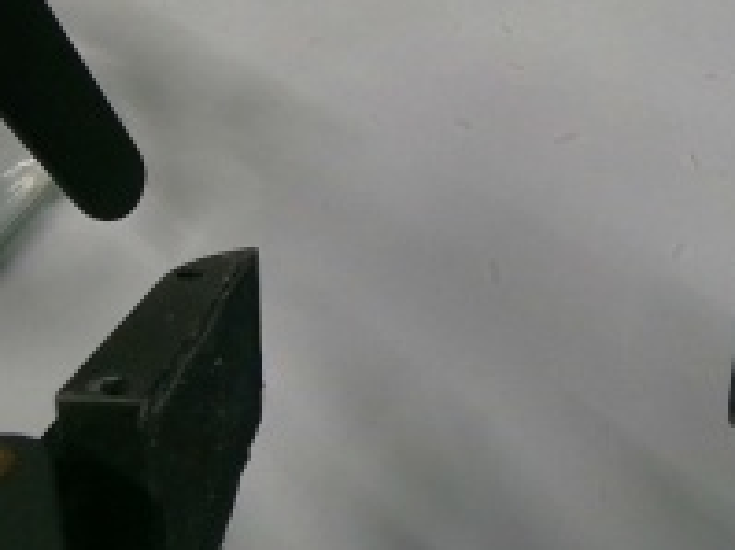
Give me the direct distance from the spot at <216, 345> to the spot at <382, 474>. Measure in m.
0.054 m
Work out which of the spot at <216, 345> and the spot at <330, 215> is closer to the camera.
the spot at <216, 345>
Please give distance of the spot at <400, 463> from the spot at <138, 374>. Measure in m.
0.066 m
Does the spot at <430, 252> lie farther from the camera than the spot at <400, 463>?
yes
